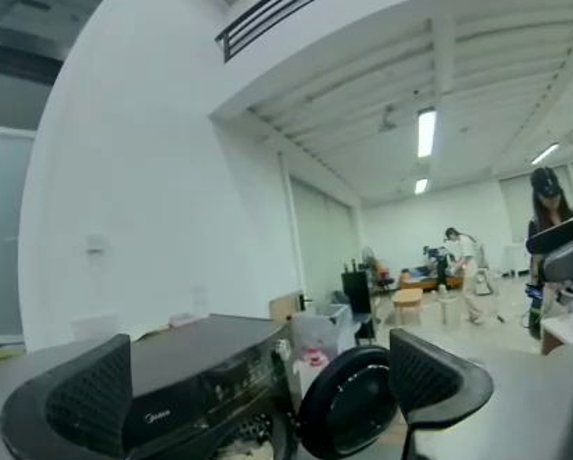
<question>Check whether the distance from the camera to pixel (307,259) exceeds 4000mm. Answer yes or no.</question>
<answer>No.</answer>
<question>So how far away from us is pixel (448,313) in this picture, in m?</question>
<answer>2.984</answer>
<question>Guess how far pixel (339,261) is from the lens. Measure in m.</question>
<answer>4.051</answer>
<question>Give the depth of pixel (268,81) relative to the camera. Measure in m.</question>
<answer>1.397</answer>
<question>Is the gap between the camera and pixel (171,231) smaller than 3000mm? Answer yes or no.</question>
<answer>Yes.</answer>
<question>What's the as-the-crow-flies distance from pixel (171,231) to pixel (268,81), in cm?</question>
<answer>129.9</answer>
